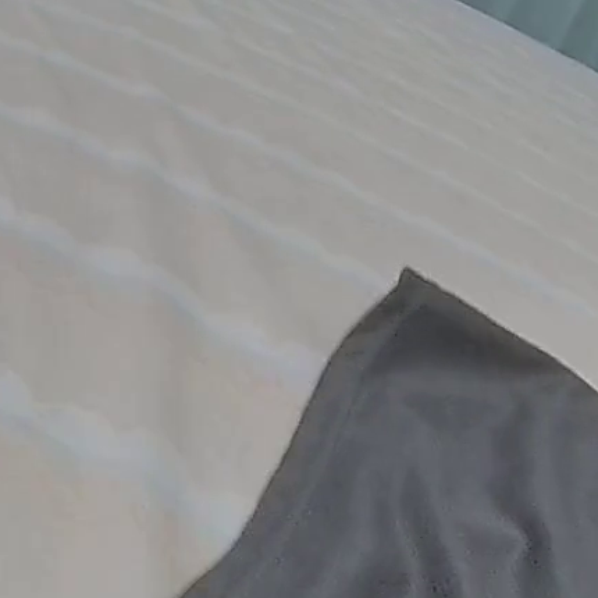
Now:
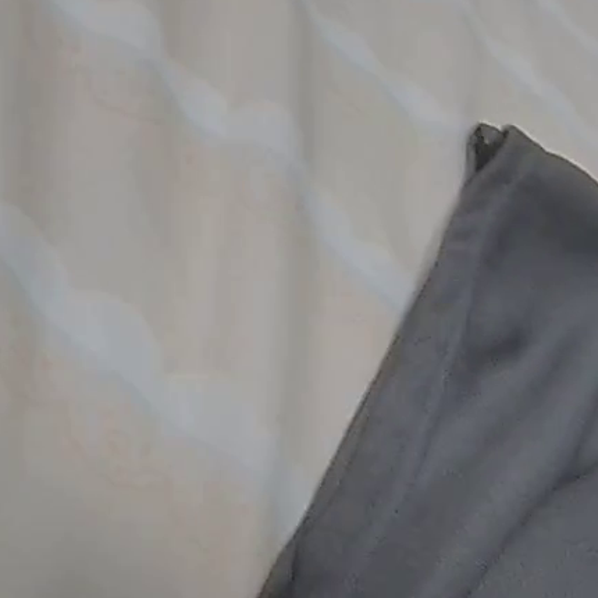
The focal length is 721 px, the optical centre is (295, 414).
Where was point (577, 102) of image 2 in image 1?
[331, 349]
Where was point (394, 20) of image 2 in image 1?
[63, 333]
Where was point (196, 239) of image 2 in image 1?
out of view
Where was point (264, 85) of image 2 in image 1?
out of view
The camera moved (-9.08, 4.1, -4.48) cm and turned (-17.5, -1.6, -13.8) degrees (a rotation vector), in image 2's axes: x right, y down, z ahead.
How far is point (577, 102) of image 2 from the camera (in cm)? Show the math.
Match in image 1: (331, 349)
Lens distortion: too large to triangulate
Depth by eye ~ 29.8 cm
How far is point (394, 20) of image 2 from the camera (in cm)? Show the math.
Match in image 1: (63, 333)
Lens distortion: too large to triangulate
Depth by eye ~ 25.5 cm
